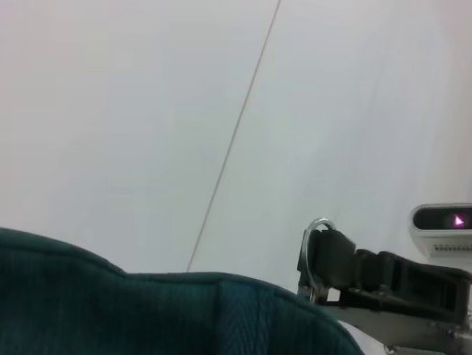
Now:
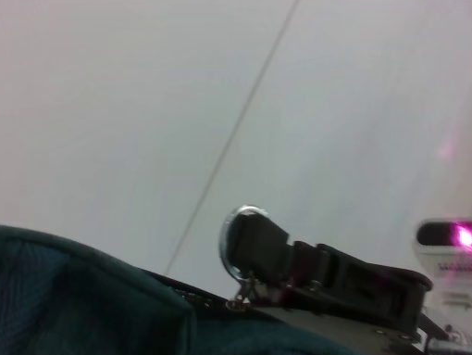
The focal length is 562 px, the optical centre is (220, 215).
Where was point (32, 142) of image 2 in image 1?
[48, 192]
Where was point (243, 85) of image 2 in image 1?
[232, 115]
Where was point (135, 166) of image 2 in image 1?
[141, 201]
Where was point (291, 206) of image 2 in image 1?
[289, 219]
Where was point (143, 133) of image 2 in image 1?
[146, 170]
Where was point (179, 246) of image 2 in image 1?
[188, 269]
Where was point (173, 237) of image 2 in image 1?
[182, 262]
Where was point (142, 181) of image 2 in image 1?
[149, 214]
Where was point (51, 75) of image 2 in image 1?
[59, 131]
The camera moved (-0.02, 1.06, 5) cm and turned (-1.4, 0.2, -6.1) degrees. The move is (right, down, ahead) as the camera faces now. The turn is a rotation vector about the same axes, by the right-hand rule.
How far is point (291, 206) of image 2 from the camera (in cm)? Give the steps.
Match in image 1: (289, 219)
Lens distortion: small
With the camera's turn undone = (289, 219) rotated by (1.4, -0.2, 6.1) degrees = (287, 212)
Parallax in y = 212 - 206 = 6 px, too small to triangulate
Depth by eye: about 81.2 cm
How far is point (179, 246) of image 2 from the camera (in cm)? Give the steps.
Match in image 1: (188, 269)
Lens distortion: small
With the camera's turn undone = (188, 269) rotated by (1.4, -0.2, 6.1) degrees = (181, 251)
Parallax in y = 251 - 246 = 5 px, too small to triangulate
Depth by eye: about 65.7 cm
